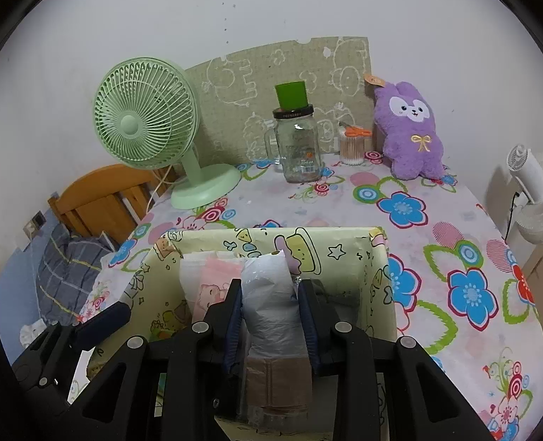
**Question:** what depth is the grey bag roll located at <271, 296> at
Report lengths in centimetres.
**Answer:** 10.9 cm.

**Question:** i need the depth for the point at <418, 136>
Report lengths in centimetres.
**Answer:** 31.0 cm.

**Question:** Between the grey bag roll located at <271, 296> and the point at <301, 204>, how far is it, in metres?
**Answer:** 0.259 m.

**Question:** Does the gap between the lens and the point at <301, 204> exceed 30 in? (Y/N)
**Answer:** N.

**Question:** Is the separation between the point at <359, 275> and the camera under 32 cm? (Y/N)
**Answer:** Y.

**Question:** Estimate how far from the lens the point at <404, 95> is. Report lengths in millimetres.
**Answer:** 331 mm.

